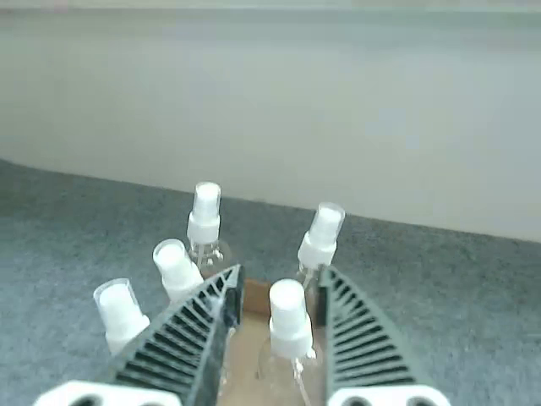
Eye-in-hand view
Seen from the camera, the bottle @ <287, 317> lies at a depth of seven inches.
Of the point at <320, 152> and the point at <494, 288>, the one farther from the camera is the point at <320, 152>.
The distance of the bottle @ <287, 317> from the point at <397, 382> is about four inches.
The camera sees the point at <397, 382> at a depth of three inches.
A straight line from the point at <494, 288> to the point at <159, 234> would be fourteen inches long.
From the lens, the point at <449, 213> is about seventeen inches away.
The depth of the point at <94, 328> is fourteen inches.
